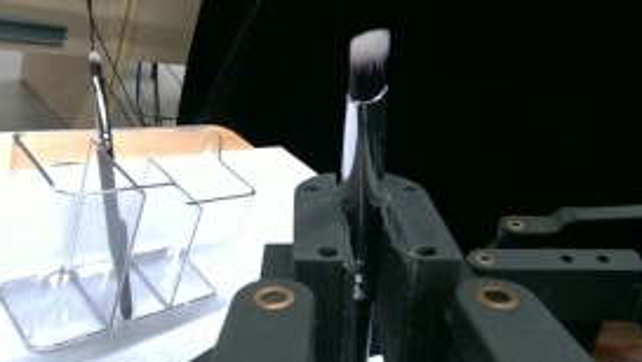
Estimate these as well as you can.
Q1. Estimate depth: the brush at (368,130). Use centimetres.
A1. 8.6 cm.

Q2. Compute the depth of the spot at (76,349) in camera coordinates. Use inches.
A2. 10.8 in.

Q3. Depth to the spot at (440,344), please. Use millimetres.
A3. 80 mm.

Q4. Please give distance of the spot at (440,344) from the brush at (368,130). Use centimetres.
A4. 3.6 cm.

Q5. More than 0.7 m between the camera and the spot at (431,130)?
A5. Yep.

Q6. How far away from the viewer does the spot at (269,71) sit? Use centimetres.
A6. 147.2 cm.

